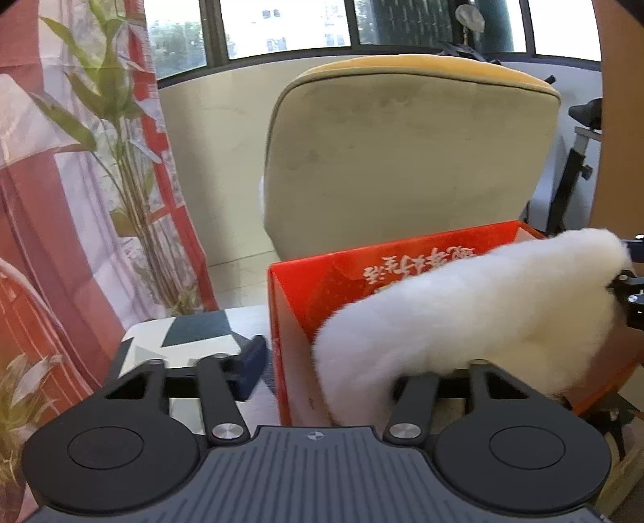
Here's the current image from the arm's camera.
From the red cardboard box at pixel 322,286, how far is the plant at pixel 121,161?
about 44.0 cm
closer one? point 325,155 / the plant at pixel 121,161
point 325,155
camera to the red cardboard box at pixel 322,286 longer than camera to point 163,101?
no
